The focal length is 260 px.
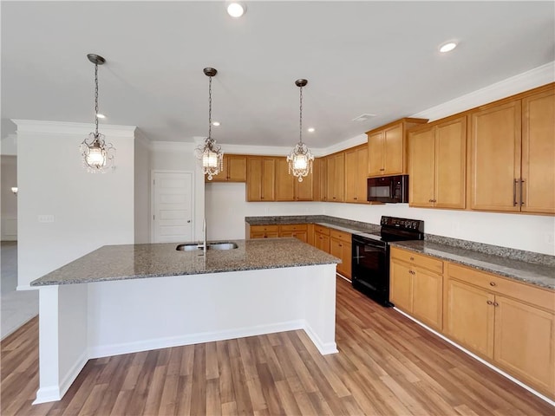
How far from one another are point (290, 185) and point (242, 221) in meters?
1.39

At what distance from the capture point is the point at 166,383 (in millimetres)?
2062

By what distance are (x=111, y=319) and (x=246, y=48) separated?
2.68 meters

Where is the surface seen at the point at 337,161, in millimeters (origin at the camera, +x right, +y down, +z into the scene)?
(1235, -951, 5227)

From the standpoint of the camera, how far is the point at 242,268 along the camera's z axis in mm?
2049

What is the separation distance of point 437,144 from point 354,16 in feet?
6.56

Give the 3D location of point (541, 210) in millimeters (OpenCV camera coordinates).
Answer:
(2134, 18, 2061)

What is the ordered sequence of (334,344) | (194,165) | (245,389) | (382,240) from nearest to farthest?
(245,389) → (334,344) → (382,240) → (194,165)

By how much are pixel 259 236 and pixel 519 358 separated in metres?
4.13

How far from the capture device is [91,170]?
2.32m

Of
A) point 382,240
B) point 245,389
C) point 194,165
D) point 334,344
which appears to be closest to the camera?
point 245,389

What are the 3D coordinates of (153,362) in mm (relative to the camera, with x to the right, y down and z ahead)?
(-1130, 1406, 2316)

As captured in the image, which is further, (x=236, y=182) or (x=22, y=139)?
(x=236, y=182)

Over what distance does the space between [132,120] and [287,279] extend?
3267mm

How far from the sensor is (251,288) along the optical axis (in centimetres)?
272

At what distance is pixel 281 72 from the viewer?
2344 mm

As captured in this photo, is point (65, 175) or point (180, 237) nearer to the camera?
point (65, 175)

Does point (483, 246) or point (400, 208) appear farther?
point (400, 208)

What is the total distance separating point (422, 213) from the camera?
3578 mm

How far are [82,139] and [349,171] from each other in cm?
455

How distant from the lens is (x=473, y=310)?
7.71ft

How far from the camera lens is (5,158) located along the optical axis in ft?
25.8

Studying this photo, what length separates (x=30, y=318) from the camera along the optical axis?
3.14 meters
